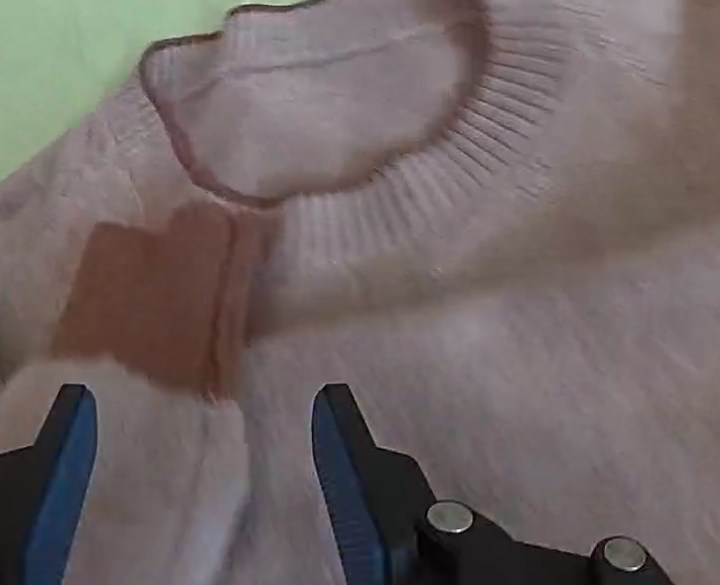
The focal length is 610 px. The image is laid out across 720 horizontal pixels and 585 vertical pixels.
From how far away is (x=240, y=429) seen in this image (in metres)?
0.16

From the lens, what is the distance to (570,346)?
0.463 ft

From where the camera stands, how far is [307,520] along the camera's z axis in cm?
15.0

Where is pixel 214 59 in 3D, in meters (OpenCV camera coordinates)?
(-0.054, -0.090, 0.219)

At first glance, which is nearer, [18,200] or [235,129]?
[235,129]

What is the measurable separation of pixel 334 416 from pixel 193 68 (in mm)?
173

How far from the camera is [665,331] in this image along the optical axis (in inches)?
5.14

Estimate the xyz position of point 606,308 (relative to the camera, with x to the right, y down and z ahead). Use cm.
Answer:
(6.0, 0.5, 14.0)

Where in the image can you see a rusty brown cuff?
[158, 303]

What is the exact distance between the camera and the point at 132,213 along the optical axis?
0.719 feet

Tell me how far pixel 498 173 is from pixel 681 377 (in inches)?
2.96

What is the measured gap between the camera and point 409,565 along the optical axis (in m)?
0.07

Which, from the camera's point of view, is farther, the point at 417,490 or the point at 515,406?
the point at 515,406

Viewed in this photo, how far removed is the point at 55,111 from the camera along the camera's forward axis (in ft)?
0.92

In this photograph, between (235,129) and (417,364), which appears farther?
(235,129)

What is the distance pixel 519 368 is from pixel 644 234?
4.5cm

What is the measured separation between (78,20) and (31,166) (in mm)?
92

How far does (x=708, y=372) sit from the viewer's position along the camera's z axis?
0.400ft
